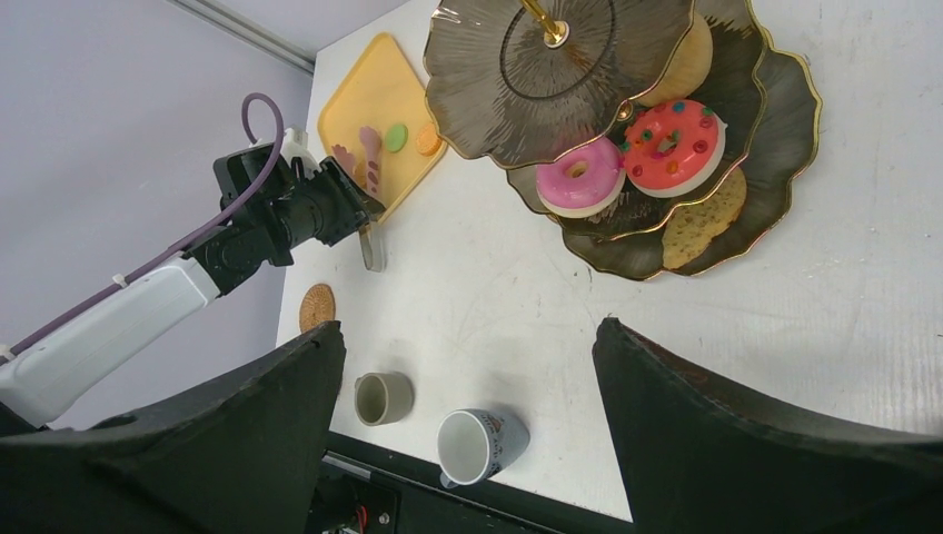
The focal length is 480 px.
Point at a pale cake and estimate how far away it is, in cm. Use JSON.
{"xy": [696, 228], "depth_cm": 40.4}
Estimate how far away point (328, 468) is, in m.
0.719
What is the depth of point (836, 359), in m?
0.364
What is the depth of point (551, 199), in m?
0.366
